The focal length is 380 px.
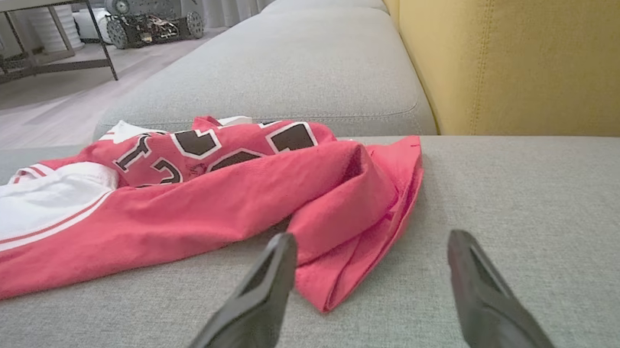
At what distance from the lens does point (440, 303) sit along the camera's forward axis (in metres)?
0.181

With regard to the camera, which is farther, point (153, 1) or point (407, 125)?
point (153, 1)

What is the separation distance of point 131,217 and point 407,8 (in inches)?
40.04

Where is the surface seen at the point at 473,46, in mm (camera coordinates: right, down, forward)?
(211, -166, 479)

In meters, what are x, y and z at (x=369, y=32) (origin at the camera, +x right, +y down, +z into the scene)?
(0.152, -0.355, 0.975)

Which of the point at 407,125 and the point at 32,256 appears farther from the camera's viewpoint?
the point at 407,125

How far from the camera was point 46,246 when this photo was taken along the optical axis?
0.247m

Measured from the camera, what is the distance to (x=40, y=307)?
21.7cm

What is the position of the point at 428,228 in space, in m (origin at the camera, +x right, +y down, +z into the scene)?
(0.077, 0.035, 0.235)

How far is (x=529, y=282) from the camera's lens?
18.6cm

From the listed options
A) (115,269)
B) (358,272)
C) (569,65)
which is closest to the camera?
(358,272)

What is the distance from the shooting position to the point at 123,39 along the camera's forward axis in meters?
3.117

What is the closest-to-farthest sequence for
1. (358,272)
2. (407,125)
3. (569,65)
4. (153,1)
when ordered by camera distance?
(358,272) < (569,65) < (407,125) < (153,1)

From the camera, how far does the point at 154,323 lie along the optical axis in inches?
7.73

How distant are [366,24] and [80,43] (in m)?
2.994

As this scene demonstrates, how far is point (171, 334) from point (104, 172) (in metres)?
0.163

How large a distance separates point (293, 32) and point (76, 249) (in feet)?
2.780

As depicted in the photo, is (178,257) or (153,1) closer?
(178,257)

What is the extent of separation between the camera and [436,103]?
631 mm

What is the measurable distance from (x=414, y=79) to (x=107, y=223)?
0.589 m

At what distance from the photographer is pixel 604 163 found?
11.73 inches

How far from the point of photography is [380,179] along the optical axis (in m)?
0.206

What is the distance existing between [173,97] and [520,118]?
1.719 ft
